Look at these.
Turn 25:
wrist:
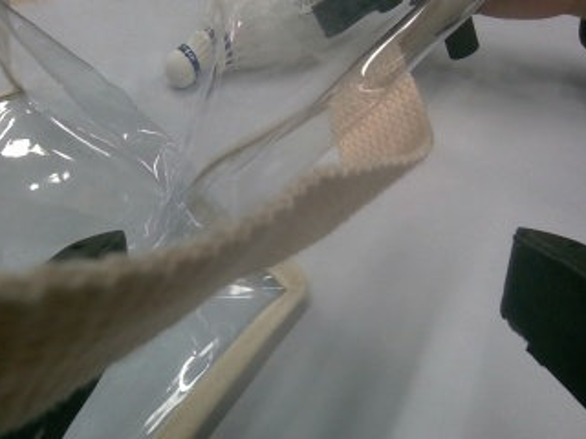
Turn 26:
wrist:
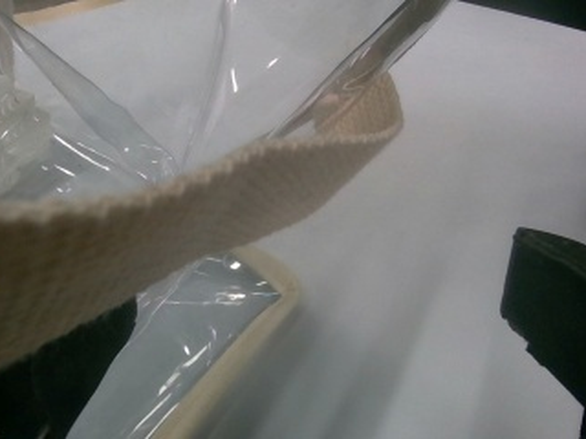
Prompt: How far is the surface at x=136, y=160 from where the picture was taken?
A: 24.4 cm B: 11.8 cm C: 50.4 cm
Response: A

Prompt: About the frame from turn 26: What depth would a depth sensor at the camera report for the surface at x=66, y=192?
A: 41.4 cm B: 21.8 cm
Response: B

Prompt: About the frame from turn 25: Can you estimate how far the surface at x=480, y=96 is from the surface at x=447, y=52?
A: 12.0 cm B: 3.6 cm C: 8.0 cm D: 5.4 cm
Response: D

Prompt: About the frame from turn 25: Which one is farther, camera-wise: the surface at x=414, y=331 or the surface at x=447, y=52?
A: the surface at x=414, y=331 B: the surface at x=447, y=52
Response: B

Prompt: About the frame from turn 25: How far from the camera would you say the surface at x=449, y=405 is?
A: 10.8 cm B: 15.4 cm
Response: B

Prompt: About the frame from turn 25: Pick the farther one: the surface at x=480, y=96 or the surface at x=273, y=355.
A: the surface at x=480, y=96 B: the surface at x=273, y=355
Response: A

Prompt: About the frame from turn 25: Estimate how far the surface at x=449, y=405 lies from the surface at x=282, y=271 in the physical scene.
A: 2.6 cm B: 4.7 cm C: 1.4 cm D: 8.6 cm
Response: D

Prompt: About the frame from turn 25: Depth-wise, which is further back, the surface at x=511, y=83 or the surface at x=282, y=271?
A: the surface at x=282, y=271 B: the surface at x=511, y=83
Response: B

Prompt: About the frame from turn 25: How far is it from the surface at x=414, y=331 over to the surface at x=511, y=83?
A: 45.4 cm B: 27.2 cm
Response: B

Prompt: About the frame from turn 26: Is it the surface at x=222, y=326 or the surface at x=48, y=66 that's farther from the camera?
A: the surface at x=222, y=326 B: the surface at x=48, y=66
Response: B

